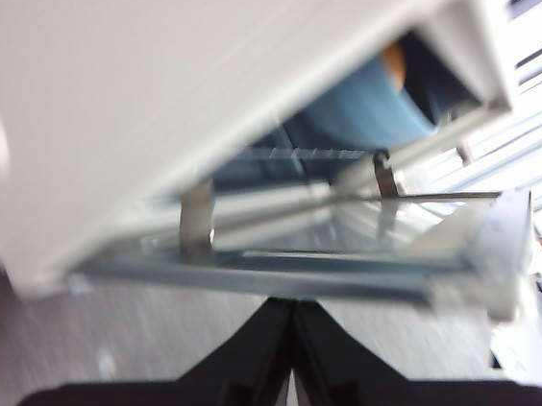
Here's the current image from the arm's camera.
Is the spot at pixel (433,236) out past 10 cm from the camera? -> Yep.
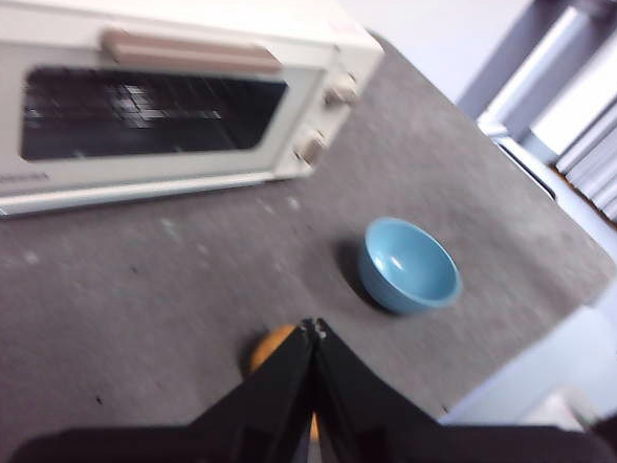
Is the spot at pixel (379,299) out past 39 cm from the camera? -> Yep.
